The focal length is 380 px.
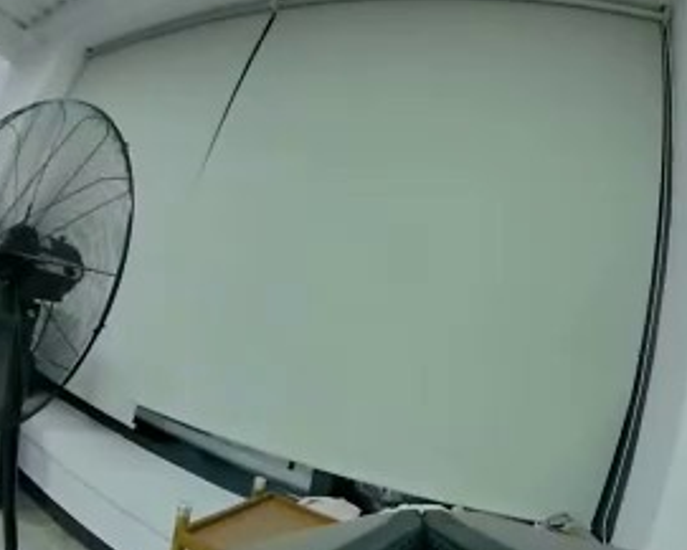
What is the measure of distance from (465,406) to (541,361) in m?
0.265

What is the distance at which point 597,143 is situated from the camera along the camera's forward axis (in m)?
1.073

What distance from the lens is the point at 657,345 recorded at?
847mm

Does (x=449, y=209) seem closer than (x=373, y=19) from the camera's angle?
Yes

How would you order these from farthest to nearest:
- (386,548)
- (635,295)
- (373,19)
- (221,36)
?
1. (221,36)
2. (373,19)
3. (635,295)
4. (386,548)

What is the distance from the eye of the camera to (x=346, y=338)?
1203 millimetres

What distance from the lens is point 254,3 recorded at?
1813mm

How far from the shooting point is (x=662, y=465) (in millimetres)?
635

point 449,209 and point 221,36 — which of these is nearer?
point 449,209

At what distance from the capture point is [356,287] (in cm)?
123.1

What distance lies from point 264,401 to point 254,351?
17.6 cm

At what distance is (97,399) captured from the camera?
1576mm

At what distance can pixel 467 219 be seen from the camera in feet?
3.802

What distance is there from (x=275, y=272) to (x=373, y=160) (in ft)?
1.688

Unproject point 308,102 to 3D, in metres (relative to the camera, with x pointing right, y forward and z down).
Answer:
(-0.154, 1.508, -0.685)

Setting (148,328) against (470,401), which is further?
(148,328)

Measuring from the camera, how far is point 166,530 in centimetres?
111.4

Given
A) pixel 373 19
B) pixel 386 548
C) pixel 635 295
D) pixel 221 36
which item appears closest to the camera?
pixel 386 548

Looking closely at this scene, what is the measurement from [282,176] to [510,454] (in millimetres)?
1241

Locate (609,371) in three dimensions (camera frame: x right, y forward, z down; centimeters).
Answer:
(76.6, 91.1, 26.8)

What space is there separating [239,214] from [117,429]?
3.608 ft

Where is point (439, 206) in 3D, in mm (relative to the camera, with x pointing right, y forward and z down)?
(302, 1201, -225)

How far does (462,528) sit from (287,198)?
1393 millimetres
